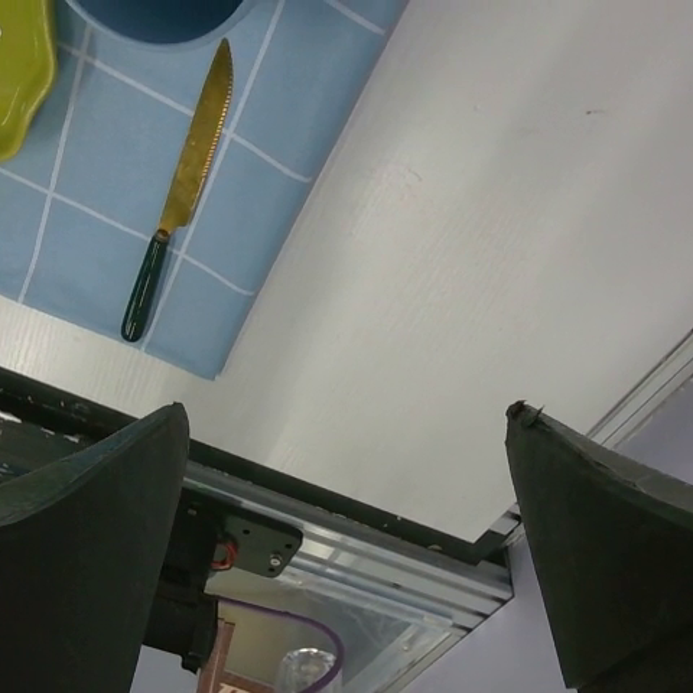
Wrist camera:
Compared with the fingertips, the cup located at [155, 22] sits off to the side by 0.069 meters to the left.
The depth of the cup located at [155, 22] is 0.201 meters.
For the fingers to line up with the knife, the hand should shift 0.084 meters to the left.
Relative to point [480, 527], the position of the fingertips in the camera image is higher.
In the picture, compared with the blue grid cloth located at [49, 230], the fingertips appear lower.
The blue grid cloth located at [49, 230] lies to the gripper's left.
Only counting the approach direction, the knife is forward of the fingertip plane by 0.199 meters.
